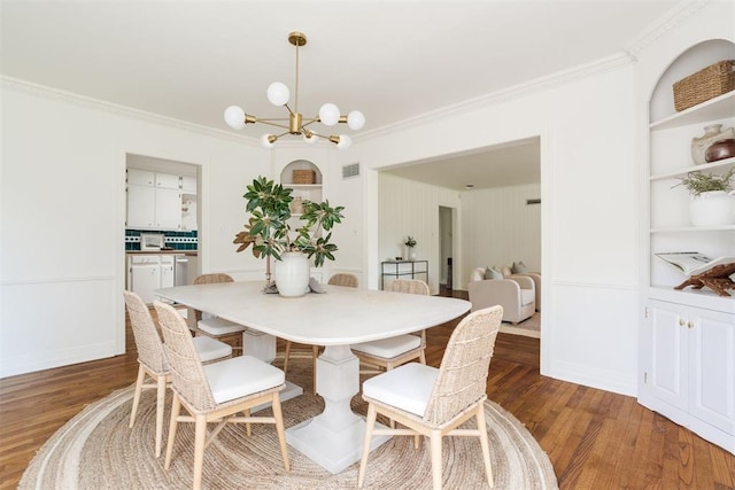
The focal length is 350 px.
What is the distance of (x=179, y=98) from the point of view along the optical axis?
3277mm

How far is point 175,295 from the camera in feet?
7.39

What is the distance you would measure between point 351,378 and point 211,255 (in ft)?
9.92

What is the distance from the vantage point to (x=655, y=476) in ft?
5.38

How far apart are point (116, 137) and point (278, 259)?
266 cm

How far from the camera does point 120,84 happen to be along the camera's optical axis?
9.83 ft

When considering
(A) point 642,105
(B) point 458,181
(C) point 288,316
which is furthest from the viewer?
(B) point 458,181

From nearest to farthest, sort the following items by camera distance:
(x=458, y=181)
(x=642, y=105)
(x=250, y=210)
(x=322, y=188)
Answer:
(x=250, y=210), (x=642, y=105), (x=322, y=188), (x=458, y=181)

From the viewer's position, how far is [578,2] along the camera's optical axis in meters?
2.01

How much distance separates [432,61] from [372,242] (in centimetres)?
228

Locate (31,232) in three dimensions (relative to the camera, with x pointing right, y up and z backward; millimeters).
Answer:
(-2905, 109, -3051)

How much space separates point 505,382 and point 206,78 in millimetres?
3454

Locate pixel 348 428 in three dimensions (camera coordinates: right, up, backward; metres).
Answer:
(-0.10, -0.94, -1.80)

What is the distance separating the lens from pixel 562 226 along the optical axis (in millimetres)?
2857

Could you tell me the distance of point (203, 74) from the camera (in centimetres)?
281

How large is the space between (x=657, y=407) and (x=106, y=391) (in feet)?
12.5

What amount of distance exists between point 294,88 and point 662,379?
11.2 feet

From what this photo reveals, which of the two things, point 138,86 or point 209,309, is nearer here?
point 209,309

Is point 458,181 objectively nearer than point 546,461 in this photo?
No

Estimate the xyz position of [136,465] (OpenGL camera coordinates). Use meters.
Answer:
(-1.13, -1.07, -1.72)

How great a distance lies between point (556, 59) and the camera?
2.61 m

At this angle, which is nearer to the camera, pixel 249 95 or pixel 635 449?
pixel 635 449

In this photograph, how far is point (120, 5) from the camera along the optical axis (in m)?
2.01
